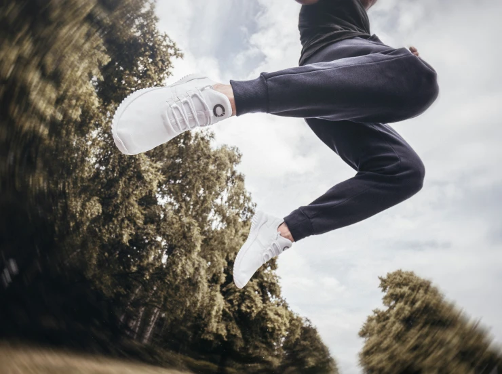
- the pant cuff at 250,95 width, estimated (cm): 8.5
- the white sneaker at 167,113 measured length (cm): 30.1
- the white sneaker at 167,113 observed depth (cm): 96.2
